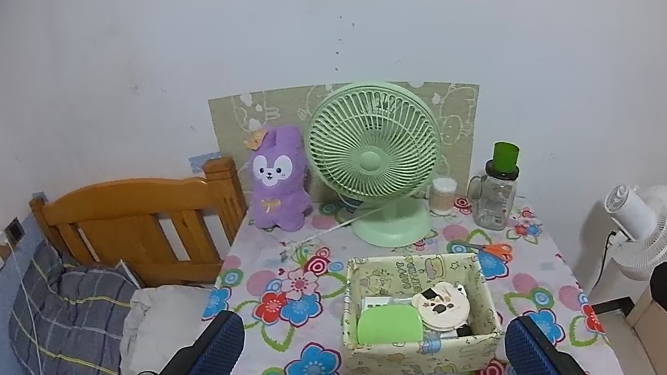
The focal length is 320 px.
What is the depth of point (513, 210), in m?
0.73
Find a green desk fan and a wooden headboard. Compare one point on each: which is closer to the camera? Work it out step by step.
Green desk fan: at (373, 137), depth ≈ 45.6 cm
Wooden headboard: at (119, 215), depth ≈ 73.0 cm
Comparison: 45.6 < 73.0
Answer: green desk fan
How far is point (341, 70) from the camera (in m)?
0.60
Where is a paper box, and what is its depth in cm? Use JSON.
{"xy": [384, 275], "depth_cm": 49.2}
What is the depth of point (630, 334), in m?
1.13
